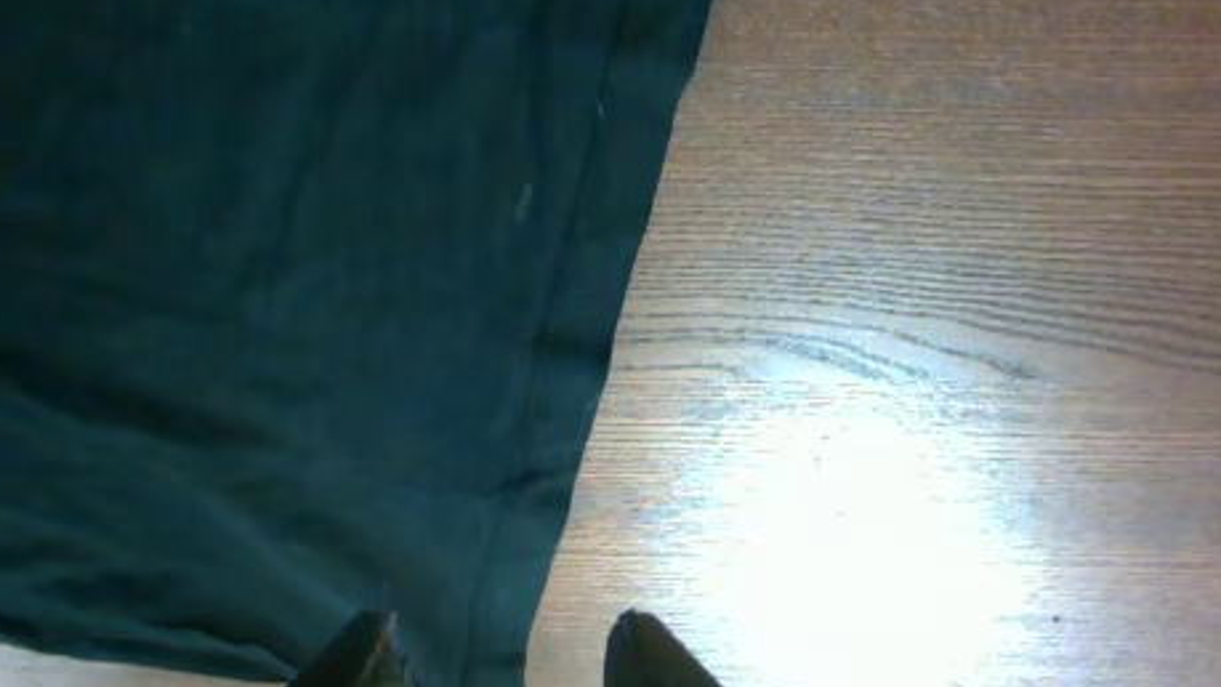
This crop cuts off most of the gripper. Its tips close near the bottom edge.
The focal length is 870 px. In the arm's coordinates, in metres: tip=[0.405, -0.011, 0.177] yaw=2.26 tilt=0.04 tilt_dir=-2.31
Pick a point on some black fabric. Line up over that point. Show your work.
Black fabric: pixel (166, 147)
Going straight down, the gripper lands at: (510, 226)
Error right in the picture ≈ -0.104 m
Error up in the picture ≈ 0.023 m
Picture right, in the arm's axes = (cos(yaw), sin(yaw)) = (cos(2.26), sin(2.26)) = (-0.636, 0.772)
Picture up, in the arm's axes = (-sin(yaw), cos(yaw)) = (-0.772, -0.636)
Move = error right × picture right + error up × picture up = -0.104 × (-0.636, 0.772) + 0.023 × (-0.772, -0.636) = (0.048, -0.095) m
New position = tip + move = (0.405, -0.011) + (0.048, -0.095) = (0.453, -0.106) m
Length of the move = √(0.048² + (-0.095)²) = 0.106 m
Already lined up (within 0.02 m)? 0.106 ≥ 0.02, so no
